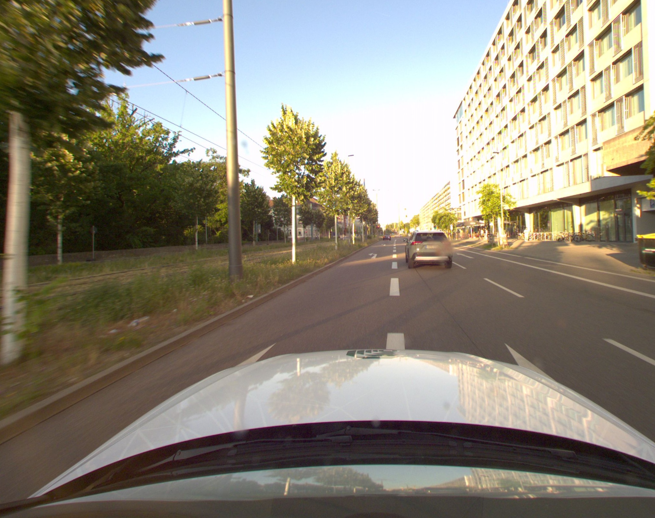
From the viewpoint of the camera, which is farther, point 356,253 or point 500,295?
point 356,253

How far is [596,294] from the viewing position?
22.0 feet

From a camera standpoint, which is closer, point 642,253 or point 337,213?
point 642,253

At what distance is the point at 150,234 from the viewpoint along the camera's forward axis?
38.2 meters

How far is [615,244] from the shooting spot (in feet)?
64.7

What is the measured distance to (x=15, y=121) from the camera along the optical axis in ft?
13.5

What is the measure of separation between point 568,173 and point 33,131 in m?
33.9

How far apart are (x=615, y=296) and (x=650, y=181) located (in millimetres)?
4828

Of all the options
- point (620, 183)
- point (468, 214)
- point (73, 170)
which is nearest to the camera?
point (73, 170)

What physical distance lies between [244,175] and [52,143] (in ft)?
190

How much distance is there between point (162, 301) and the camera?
6846mm

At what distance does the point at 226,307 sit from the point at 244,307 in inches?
13.5

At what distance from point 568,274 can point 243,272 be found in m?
10.6

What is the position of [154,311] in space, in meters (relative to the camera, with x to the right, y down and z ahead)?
(-3.15, 0.92, 6.35)

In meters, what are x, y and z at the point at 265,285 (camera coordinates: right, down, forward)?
(-1.58, 0.65, 8.59)

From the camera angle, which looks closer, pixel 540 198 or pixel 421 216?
pixel 540 198

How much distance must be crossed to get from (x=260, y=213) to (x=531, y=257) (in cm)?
2671

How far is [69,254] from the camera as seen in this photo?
92.1ft

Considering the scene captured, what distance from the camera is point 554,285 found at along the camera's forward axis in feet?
26.6

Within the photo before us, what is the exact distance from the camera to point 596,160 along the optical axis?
21701 mm

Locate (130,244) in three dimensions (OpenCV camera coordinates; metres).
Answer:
(-19.63, -1.63, 34.40)

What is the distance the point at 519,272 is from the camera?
10.8m

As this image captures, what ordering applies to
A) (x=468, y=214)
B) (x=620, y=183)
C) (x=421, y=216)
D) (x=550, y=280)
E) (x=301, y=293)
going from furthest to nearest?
(x=421, y=216), (x=468, y=214), (x=620, y=183), (x=550, y=280), (x=301, y=293)
